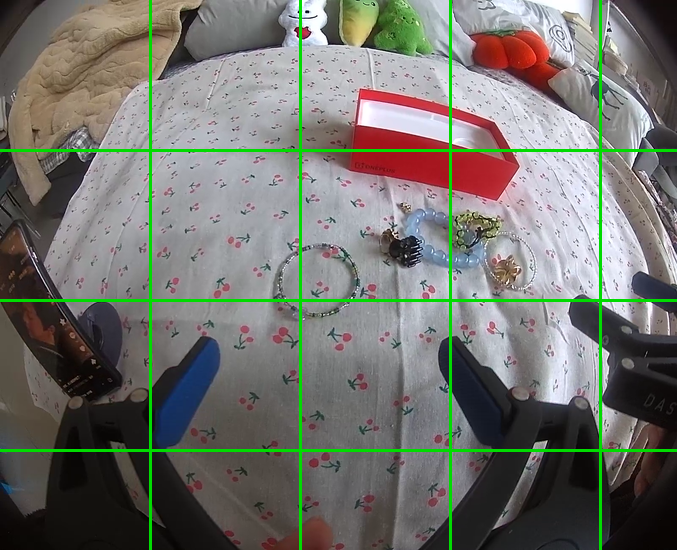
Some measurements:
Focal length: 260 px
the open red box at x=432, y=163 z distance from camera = 22.6cm.
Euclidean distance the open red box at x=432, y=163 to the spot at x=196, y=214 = 23.3cm.
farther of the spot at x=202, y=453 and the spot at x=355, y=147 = The spot at x=355, y=147.
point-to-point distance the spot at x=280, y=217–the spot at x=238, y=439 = 17.4cm.
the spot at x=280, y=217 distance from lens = 21.7cm.
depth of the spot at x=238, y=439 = 12.7cm.
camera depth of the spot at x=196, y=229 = 21.3cm.
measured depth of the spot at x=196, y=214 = 22.3cm.
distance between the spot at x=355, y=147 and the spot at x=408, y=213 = 8.0cm.
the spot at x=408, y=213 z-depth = 22.7cm.
